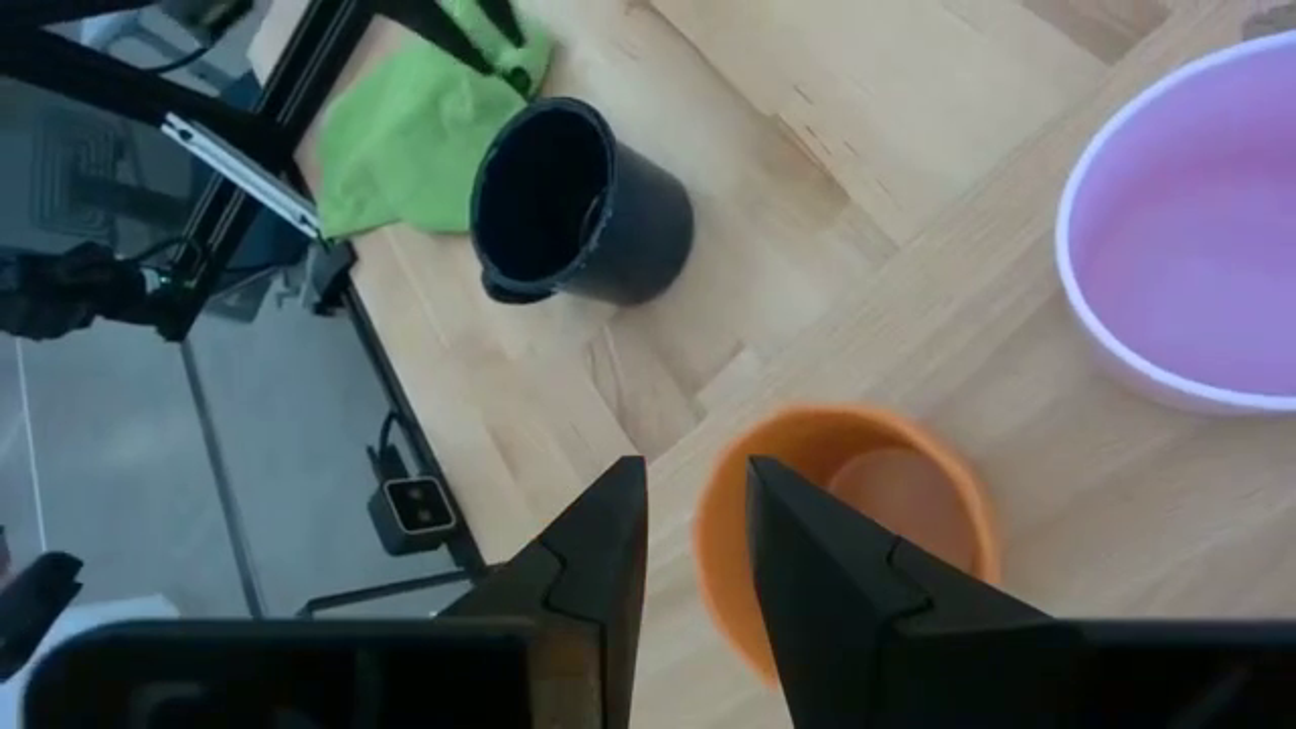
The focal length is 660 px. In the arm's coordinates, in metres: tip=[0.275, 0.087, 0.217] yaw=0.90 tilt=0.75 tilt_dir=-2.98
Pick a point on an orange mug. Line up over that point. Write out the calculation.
Orange mug: at (928, 503)
Where the gripper would land: (930, 463)
Gap right in the image ≈ -0.002 m
Gap up in the image ≈ -0.015 m
Image right, in the arm's axes = (cos(yaw), sin(yaw)) = (cos(0.90), sin(0.90)) = (0.622, 0.783)
Image up, in the arm's axes = (-sin(yaw), cos(yaw)) = (-0.783, 0.622)
Move = gap right · image right + gap up · image up = -0.002 · (0.622, 0.783) + (-0.015) · (-0.783, 0.622) = (0.011, -0.011) m
New position = tip + move = (0.275, 0.087) + (0.011, -0.011) = (0.286, 0.076) m
Length of the move = √(0.011² + (-0.011)²) = 0.016 m
Lined up to begin with (within 0.02 m)? 0.016 < 0.02, so yes
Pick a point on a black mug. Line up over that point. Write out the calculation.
Black mug: at (547, 181)
Where the gripper would land: (930, 463)
Gap right in the image ≈ -0.196 m
Gap up in the image ≈ 0.156 m
Image right, in the arm's axes = (cos(yaw), sin(yaw)) = (cos(0.90), sin(0.90)) = (0.622, 0.783)
Image up, in the arm's axes = (-sin(yaw), cos(yaw)) = (-0.783, 0.622)
Move = gap right · image right + gap up · image up = -0.196 · (0.622, 0.783) + 0.156 · (-0.783, 0.622) = (-0.244, -0.056) m
New position = tip + move = (0.275, 0.087) + (-0.244, -0.056) = (0.031, 0.031) m
Length of the move = √((-0.244)² + (-0.056)²) = 0.250 m
Lined up to begin with (within 0.02 m)? 0.250 ≥ 0.02, so no
